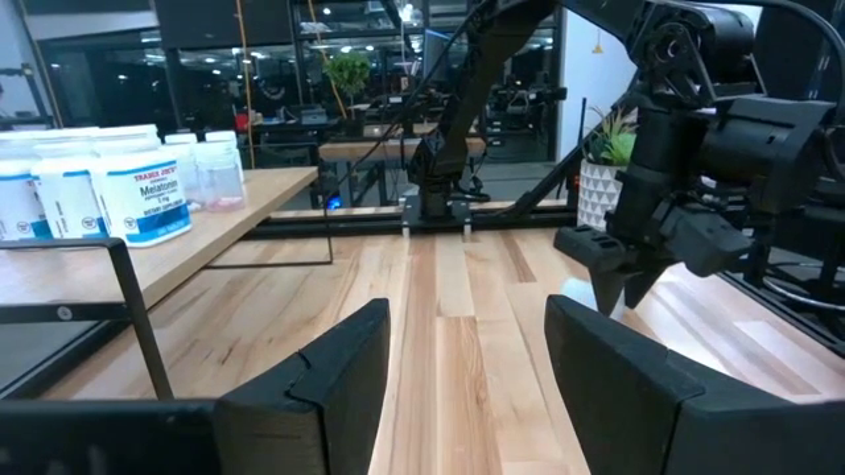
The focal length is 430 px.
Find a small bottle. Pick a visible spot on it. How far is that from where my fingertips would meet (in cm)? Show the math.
Where the fingertips would meet: at (466, 317), depth ≈ 11.0 cm
Small bottle: at (221, 185), depth ≈ 39.9 cm
Forward = object depth - fingertip depth = 39.9 - 11.0 = 28.9 cm
Right of the fingertips ≈ -20.2 cm
Down from the fingertips ≈ -7.2 cm
Straight-line distance = √(forward² + right² + down²) = √(28.9² + (-20.2)² + (-7.2)²) = 36.0 cm
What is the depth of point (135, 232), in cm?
29.9
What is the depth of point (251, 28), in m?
2.724
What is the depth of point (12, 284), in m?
0.253
